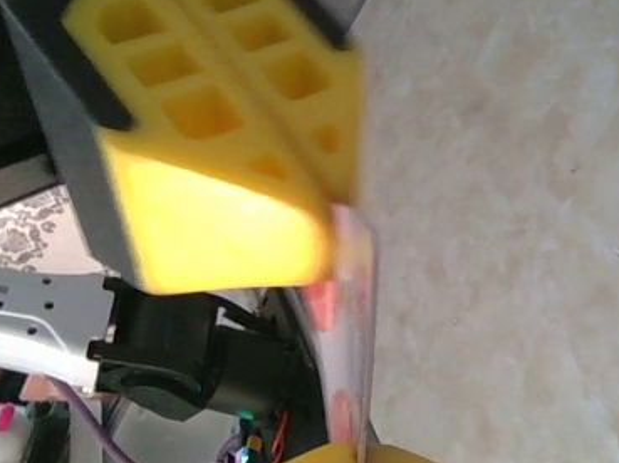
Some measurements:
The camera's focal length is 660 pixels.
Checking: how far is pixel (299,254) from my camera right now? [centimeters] About 10.7 centimeters
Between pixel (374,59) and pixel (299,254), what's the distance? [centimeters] About 50.9 centimeters
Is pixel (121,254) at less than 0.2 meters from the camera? Yes
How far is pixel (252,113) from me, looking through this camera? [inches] About 4.2 inches
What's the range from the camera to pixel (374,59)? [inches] About 23.1 inches
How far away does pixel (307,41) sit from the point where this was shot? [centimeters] About 11.9 centimeters
